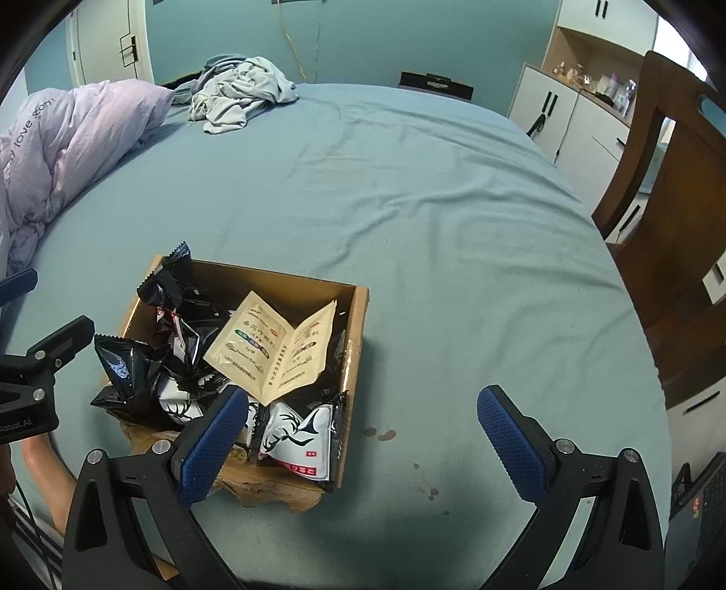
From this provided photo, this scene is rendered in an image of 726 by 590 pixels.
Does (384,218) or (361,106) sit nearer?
(384,218)

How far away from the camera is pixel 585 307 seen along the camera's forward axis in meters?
0.294

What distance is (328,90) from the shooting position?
623 millimetres

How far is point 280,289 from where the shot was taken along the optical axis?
20.6cm

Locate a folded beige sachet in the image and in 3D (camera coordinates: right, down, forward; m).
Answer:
(277, 347), at (-0.060, 0.028, 0.190)

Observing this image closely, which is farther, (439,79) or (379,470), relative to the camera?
(439,79)

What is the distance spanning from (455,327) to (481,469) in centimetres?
13.7

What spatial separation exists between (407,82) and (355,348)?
1671 millimetres

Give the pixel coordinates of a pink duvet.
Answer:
[68,132]

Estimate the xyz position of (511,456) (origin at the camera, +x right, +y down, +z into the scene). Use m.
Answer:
(0.049, 0.049, 0.073)

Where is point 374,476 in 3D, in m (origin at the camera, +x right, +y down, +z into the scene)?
(0.009, 0.135, 0.195)

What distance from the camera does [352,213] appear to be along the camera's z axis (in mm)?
334

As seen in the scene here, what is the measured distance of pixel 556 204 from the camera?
406 mm

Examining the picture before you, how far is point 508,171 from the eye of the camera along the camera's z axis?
0.440m

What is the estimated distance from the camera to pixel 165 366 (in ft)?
0.462

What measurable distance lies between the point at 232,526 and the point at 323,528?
0.077 m

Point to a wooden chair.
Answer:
[672,218]

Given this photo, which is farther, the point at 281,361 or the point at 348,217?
the point at 348,217

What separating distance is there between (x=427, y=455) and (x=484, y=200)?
0.360 m

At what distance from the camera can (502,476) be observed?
193mm

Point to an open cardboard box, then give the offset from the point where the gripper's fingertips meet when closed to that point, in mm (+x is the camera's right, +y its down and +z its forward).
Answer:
(356, 327), offset (-5, -25, 44)
